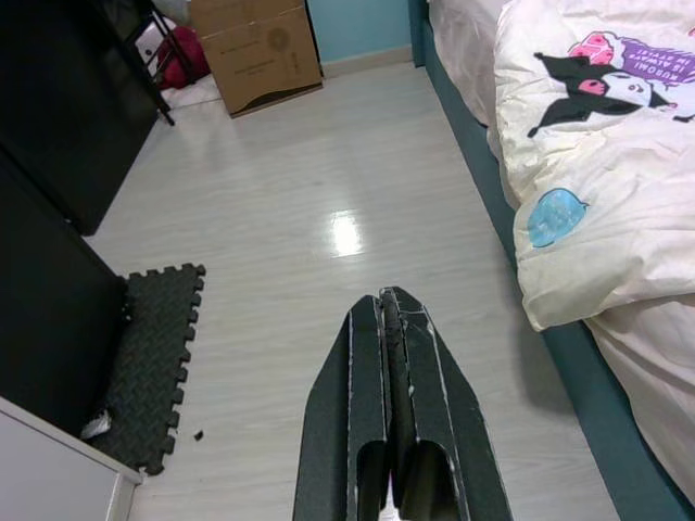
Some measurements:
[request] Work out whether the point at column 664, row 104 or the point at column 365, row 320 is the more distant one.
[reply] The more distant is the point at column 664, row 104.
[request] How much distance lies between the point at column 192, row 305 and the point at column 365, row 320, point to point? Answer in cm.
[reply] About 109.3 cm apart.
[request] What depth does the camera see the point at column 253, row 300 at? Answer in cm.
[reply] Approximately 108.7 cm.
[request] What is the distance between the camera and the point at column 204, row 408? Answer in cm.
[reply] Maybe 92.2 cm.
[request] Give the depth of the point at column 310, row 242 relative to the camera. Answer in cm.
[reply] 118.3 cm from the camera.
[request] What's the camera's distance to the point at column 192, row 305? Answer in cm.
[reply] 110.2 cm from the camera.
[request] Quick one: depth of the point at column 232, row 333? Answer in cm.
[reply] I'd estimate 103.1 cm.
